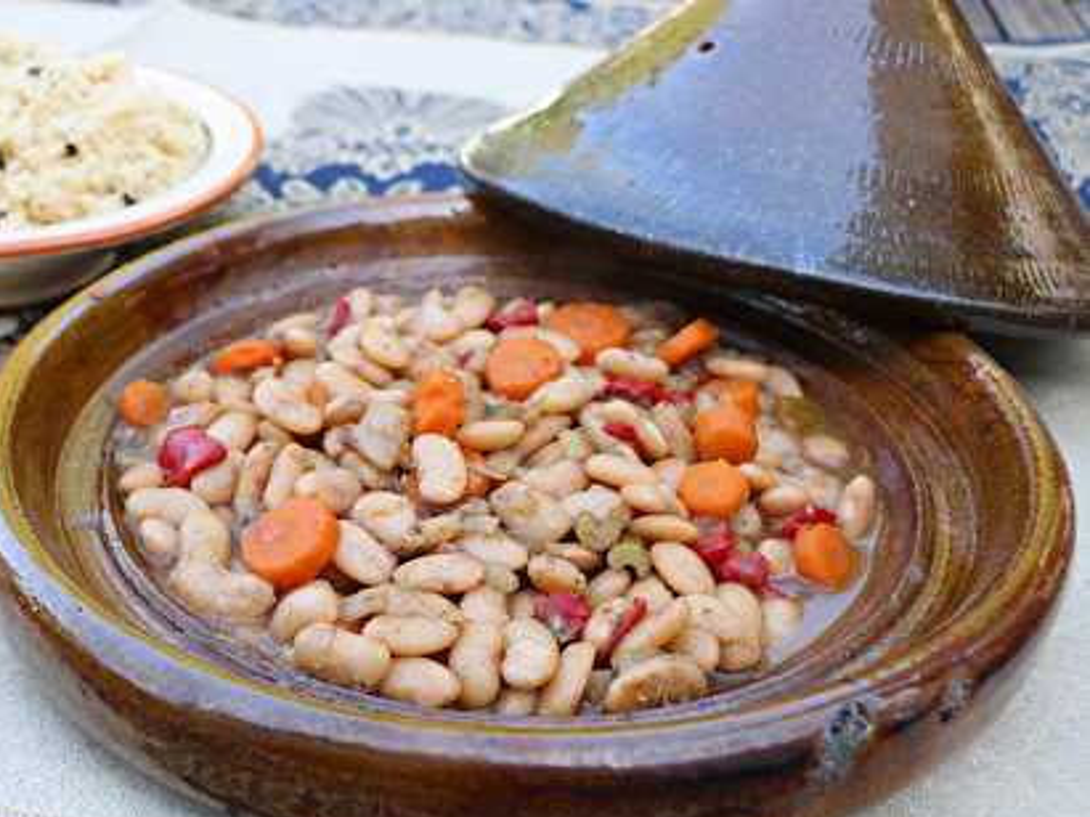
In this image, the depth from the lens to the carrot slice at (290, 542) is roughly 0.54 metres.
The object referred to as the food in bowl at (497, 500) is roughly 0.21 metres long.
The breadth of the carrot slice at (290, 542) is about 0.03 metres.
